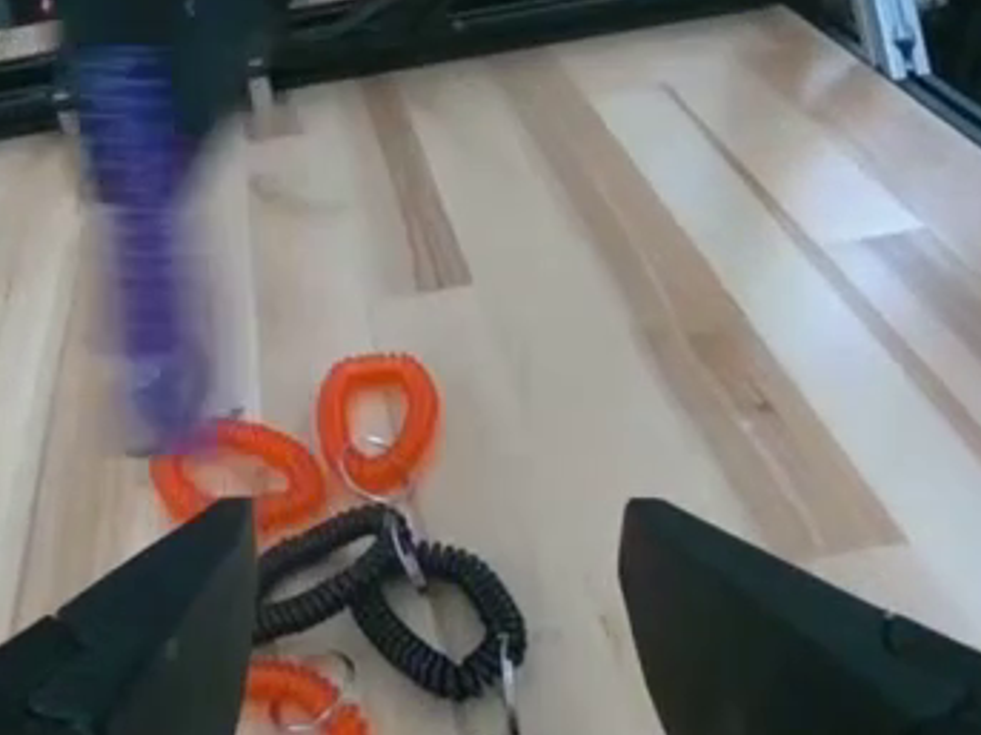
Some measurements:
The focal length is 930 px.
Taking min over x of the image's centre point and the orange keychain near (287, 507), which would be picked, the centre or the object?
the object

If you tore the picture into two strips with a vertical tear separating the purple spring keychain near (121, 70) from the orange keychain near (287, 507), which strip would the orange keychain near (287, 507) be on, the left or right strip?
right

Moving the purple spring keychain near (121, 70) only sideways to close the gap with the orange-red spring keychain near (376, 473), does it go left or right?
right

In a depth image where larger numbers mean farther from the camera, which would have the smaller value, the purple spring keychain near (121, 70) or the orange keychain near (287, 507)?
the purple spring keychain

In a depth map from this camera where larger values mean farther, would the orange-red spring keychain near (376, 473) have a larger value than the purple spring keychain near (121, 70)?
yes

